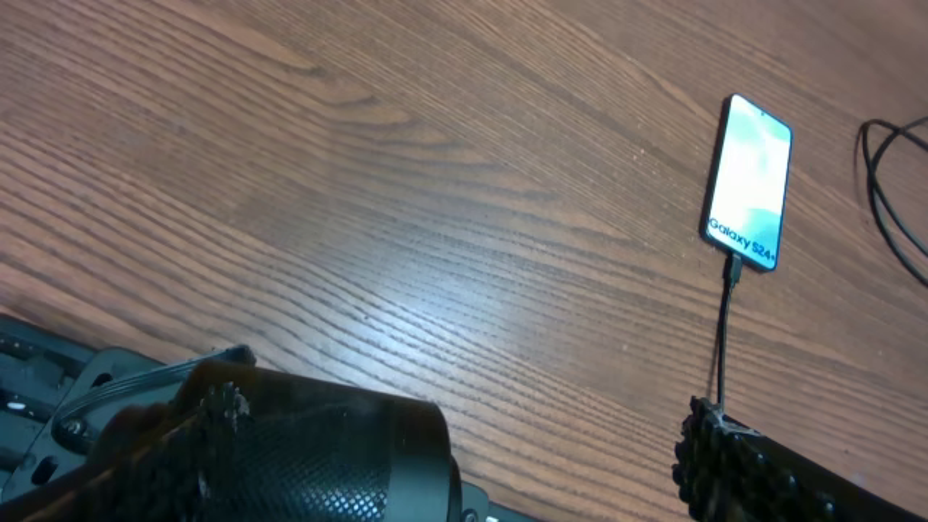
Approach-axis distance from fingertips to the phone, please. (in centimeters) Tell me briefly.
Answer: 31.5 cm.
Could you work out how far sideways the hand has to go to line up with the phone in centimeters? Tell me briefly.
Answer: 24.1 cm to the right, approximately.
